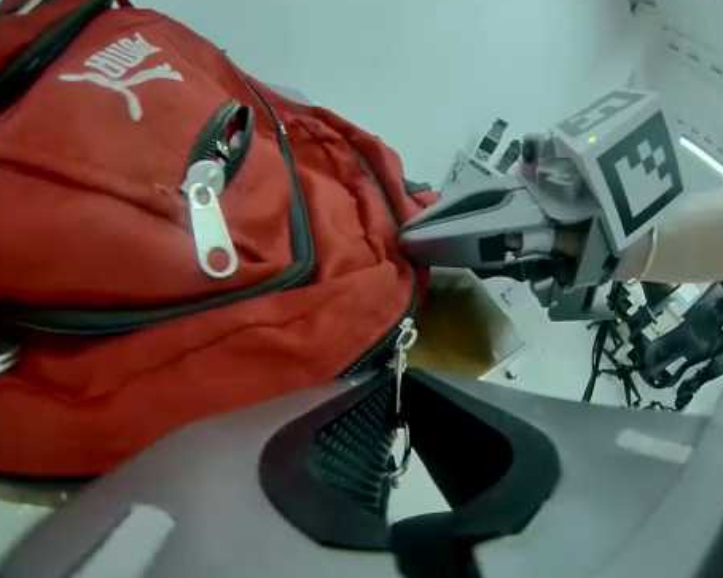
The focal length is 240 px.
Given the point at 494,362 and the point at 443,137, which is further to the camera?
the point at 443,137

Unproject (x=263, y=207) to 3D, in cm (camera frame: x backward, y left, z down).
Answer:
(-11.4, 5.0, -4.0)

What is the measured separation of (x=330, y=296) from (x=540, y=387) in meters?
1.839

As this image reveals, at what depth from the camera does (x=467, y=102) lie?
906mm

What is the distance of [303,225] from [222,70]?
158 mm

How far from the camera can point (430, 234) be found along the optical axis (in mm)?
153

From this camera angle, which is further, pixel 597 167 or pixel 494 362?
pixel 494 362

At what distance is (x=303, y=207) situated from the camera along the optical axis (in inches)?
6.50

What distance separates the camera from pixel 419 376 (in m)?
0.101

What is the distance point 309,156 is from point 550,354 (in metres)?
2.046

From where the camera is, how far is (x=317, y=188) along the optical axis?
0.625 feet

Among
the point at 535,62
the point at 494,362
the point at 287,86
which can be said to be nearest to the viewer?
the point at 494,362

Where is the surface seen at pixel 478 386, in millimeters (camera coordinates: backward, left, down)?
(-88, -46, 40)

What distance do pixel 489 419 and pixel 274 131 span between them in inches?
10.39

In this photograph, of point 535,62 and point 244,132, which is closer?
point 244,132

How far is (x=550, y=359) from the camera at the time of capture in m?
1.474

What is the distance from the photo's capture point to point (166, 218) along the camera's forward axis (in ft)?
0.240

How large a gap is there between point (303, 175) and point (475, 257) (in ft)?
0.545

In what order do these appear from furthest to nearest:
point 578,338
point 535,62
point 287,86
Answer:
1. point 578,338
2. point 535,62
3. point 287,86

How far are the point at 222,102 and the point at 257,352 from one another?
138 millimetres

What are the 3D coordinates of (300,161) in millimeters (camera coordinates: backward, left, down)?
(-226, 66, -130)

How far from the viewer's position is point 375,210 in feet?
0.634

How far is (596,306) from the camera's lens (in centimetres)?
13.7
